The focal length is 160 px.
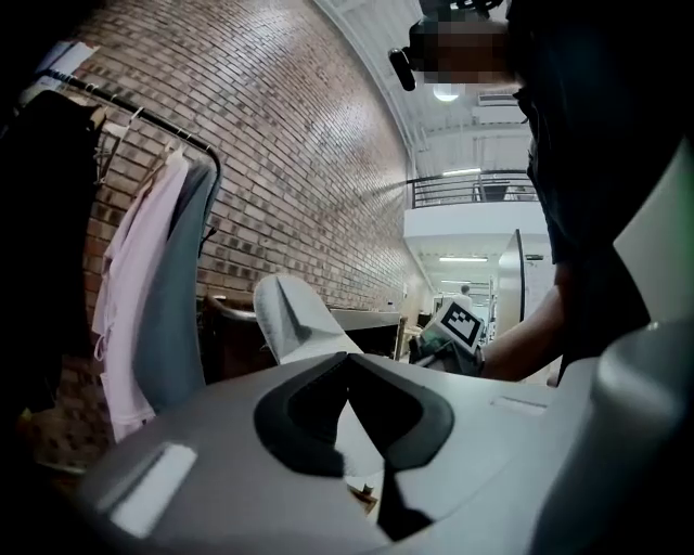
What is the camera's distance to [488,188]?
2.45 meters

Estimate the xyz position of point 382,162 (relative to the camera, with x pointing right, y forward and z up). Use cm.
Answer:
(53.6, 217.5, 172.5)

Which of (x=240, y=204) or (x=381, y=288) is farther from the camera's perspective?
(x=381, y=288)

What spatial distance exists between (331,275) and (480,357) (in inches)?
46.12

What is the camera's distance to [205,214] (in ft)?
1.31

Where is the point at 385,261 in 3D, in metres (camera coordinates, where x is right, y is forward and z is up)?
(0.551, 2.305, 0.195)

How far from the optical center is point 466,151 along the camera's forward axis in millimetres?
3257

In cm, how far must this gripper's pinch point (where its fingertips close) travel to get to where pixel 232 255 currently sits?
79.1

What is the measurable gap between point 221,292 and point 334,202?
1055 millimetres

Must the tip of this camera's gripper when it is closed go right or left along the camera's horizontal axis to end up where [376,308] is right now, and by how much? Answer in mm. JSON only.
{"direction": "right", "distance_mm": 385}

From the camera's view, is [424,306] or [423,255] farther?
[424,306]

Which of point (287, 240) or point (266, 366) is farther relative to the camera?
point (287, 240)

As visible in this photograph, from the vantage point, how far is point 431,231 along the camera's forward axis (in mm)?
2806

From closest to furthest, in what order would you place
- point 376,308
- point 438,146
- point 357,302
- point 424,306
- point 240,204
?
point 240,204
point 357,302
point 376,308
point 438,146
point 424,306

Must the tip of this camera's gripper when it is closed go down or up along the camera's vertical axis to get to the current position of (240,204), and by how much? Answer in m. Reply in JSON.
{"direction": "up", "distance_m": 0.398}

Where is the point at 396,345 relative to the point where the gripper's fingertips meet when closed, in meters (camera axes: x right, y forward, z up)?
(0.352, 1.005, -0.457)

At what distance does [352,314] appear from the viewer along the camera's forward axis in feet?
2.11

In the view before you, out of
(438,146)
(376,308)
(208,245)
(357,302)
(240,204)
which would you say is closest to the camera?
(208,245)

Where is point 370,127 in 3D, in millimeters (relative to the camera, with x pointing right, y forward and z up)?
(336, 1876, 2135)

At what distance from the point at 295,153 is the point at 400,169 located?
9.738 ft

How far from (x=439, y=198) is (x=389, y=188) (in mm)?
1452

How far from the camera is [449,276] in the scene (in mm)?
4937

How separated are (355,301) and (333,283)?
409 mm

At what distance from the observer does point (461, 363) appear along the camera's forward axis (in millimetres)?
159

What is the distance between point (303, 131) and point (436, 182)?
3.36 metres

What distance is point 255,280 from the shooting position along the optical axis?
2.533 ft

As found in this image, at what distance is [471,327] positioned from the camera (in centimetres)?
18.5
